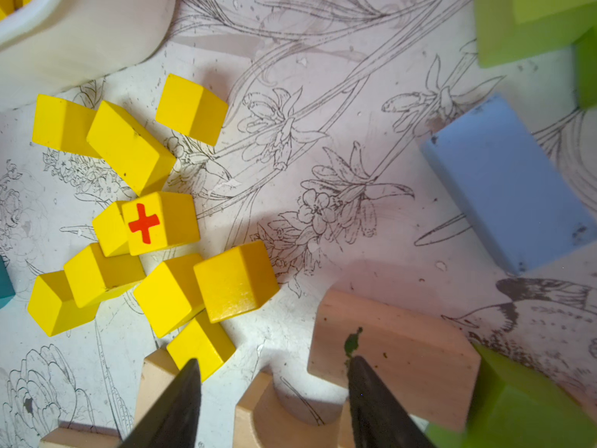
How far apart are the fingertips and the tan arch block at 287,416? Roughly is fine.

7 cm in a straight line.

